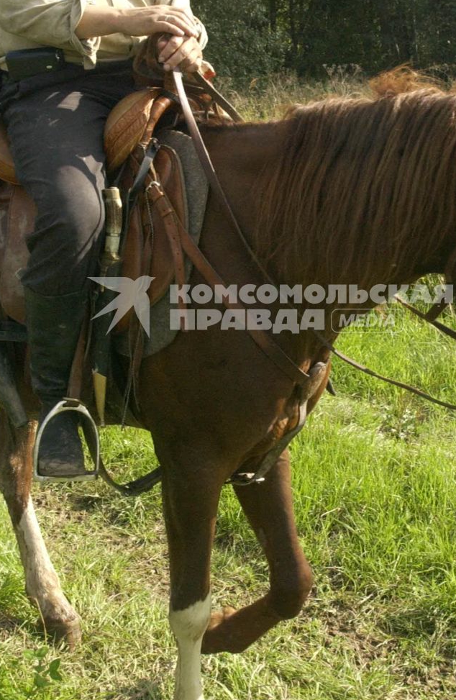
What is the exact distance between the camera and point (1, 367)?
3095 millimetres

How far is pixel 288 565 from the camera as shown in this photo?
2.84 m

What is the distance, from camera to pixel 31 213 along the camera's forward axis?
2.88 m

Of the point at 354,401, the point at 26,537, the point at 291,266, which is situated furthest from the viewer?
the point at 354,401

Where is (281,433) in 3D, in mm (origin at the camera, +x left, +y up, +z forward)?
(-175, -268, 2703)

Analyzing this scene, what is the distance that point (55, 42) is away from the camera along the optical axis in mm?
2677

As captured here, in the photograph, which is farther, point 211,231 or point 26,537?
point 26,537

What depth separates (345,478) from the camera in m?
4.08

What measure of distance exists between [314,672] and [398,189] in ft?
6.01

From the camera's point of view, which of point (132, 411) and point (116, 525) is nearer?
point (132, 411)

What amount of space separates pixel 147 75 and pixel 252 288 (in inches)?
33.4

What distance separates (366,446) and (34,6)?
2706mm

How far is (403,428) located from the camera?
15.5 feet

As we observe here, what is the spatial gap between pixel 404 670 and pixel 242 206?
1.83 m

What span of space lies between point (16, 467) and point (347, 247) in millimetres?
2016

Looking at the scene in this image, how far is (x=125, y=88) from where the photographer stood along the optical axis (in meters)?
2.90

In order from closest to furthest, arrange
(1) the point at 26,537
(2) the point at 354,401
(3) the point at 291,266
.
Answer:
1. (3) the point at 291,266
2. (1) the point at 26,537
3. (2) the point at 354,401

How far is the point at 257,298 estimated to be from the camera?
2.48m

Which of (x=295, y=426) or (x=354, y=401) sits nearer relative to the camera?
(x=295, y=426)

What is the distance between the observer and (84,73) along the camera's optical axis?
113 inches

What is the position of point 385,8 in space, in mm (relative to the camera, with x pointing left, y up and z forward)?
(-5879, 12707, 30197)

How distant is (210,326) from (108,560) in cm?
178

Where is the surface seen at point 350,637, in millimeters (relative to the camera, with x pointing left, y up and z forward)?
(-483, -1124, 3305)
